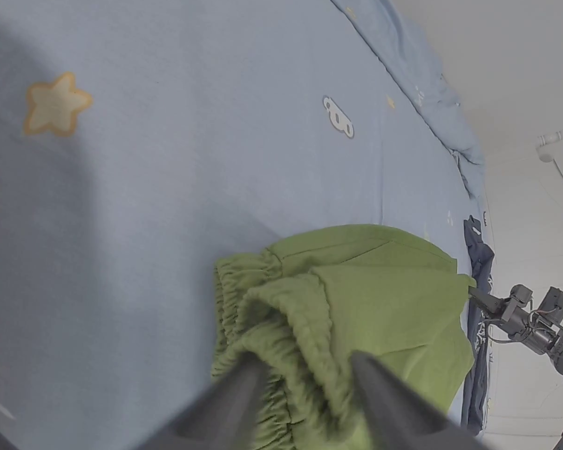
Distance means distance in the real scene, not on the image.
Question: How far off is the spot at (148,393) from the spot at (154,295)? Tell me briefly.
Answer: Around 0.048 m, point to point.

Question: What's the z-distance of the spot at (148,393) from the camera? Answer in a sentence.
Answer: The camera is 0.092 m from the spot at (148,393).

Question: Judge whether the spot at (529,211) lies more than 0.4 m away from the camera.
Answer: Yes.

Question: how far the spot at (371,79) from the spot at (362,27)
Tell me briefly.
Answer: Estimated: 0.138 m.

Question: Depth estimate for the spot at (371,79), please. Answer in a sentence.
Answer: It's roughly 0.328 m from the lens.

